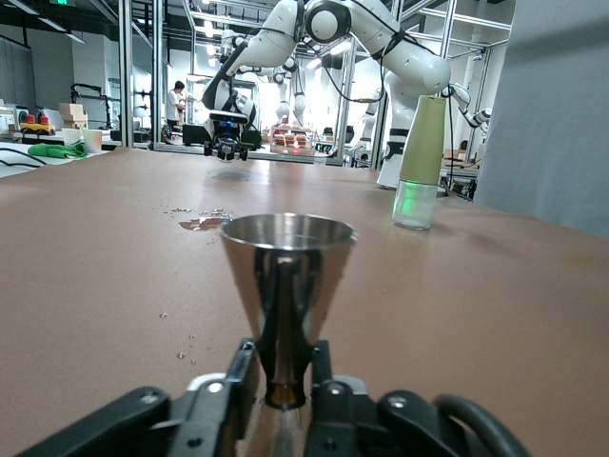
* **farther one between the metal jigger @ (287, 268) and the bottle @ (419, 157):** The bottle.
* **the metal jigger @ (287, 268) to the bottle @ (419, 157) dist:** 0.59 meters.
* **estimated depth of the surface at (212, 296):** 0.33 meters.
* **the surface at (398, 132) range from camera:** 1.14 meters.
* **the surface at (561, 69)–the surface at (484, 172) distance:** 0.58 meters.
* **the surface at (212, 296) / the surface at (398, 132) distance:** 0.96 meters.
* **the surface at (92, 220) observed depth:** 0.53 meters.
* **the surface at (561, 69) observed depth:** 1.50 meters.
